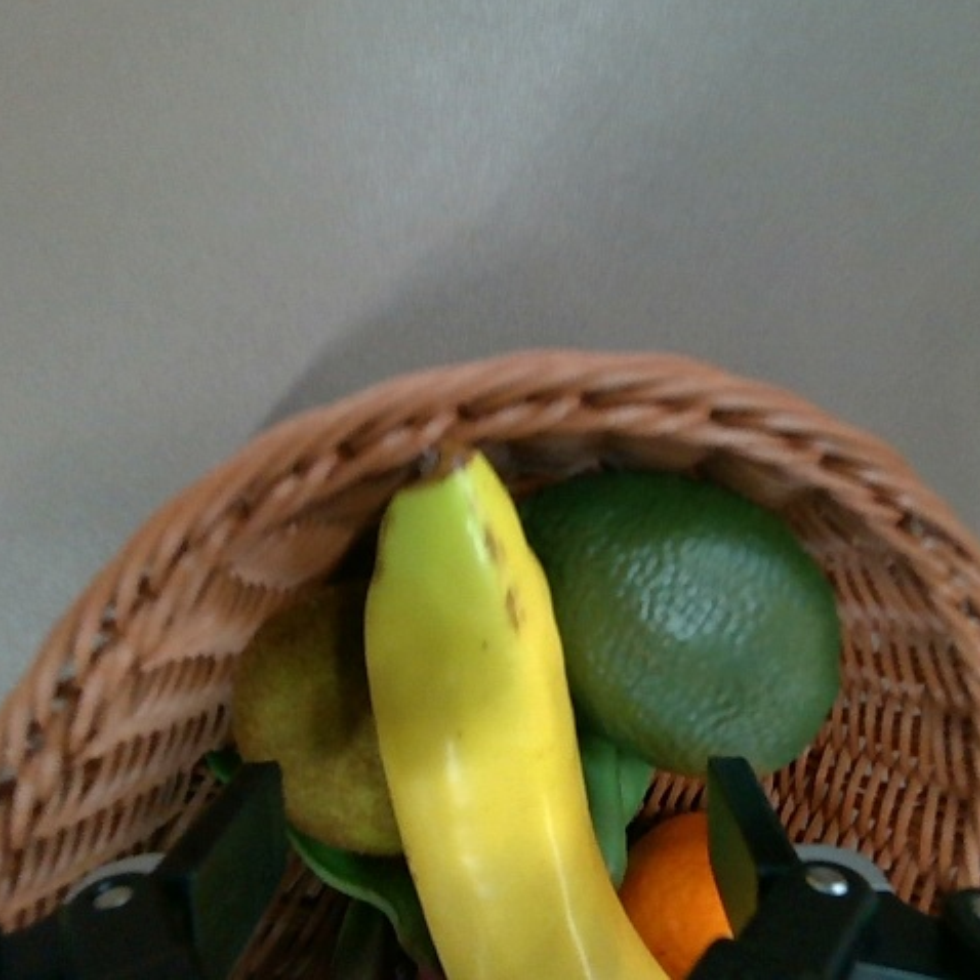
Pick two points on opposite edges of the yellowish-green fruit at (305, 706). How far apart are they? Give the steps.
True size ≈ 5.3 cm
Edge pixels: (293, 610), (322, 841)
Size in pixels = √((322 - 293)² + (841 - 610)²) = 233 px
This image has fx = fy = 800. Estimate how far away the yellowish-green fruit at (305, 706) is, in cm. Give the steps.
Distance from the camera = focal length · true size / size in pixels = 800 · 5.3 / 233 = 18.2 cm
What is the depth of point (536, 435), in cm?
15.8
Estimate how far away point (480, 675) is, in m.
0.144
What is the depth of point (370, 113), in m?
0.200
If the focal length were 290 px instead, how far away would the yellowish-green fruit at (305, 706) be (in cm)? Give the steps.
Distance from the camera = focal length · true size / size in pixels = 290 · 5.3 / 233 = 6.6 cm
